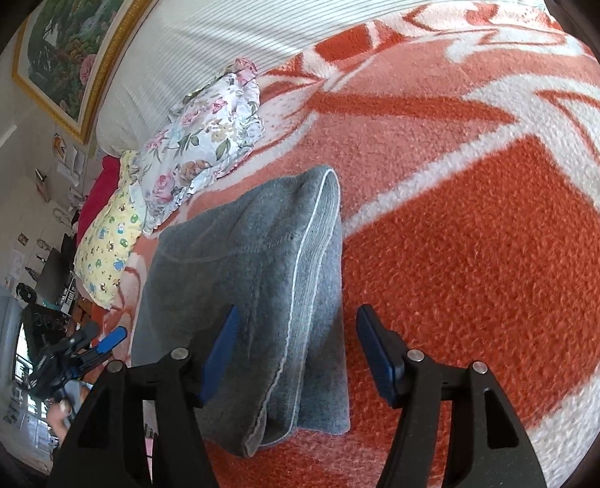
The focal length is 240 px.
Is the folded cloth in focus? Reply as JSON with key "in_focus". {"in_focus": true}
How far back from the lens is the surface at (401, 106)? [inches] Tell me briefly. Its depth is about 7.8 inches.
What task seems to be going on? folding a grey cloth garment
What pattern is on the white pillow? pink roses and leaves
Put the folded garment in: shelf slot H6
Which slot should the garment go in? H6
